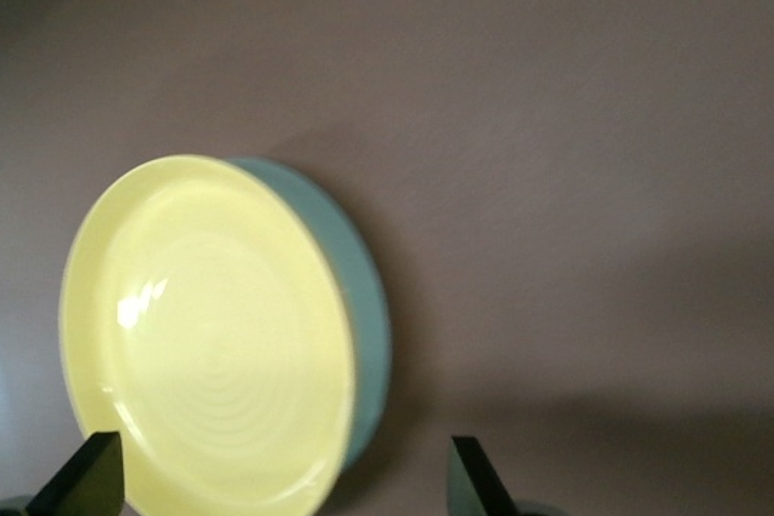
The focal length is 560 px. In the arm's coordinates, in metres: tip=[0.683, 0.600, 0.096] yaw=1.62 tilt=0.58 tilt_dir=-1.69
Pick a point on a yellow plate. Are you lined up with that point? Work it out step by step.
Yellow plate: at (211, 348)
Where the gripper would land: (414, 380)
Error right in the picture ≈ -0.103 m
Error up in the picture ≈ 0.007 m
Picture right, in the arm's axes = (cos(yaw), sin(yaw)) = (cos(1.62), sin(1.62)) = (-0.049, 0.999)
Picture up, in the arm's axes = (-sin(yaw), cos(yaw)) = (-0.999, -0.049)
Move = error right × picture right + error up × picture up = -0.103 × (-0.049, 0.999) + 0.007 × (-0.999, -0.049) = (-0.002, -0.103) m
Goal = tip + move = (0.683, 0.600) + (-0.002, -0.103) = (0.681, 0.497) m
Distance to move = √((-0.002)² + (-0.103)²) = 0.103 m
Lined up (within 0.02 m)? 0.103 ≥ 0.02, so no
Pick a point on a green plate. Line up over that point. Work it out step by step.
Green plate: at (361, 309)
Where the gripper would land: (414, 380)
Error right in the picture ≈ -0.017 m
Error up in the picture ≈ 0.032 m
Picture right, in the arm's axes = (cos(yaw), sin(yaw)) = (cos(1.62), sin(1.62)) = (-0.049, 0.999)
Picture up, in the arm's axes = (-sin(yaw), cos(yaw)) = (-0.999, -0.049)
Move = error right × picture right + error up × picture up = -0.017 × (-0.049, 0.999) + 0.032 × (-0.999, -0.049) = (-0.031, -0.019) m
Goal = tip + move = (0.683, 0.600) + (-0.031, -0.019) = (0.652, 0.581) m
Distance to move = √((-0.031)² + (-0.019)²) = 0.036 m
Lined up already (within 0.02 m)? 0.036 ≥ 0.02, so no
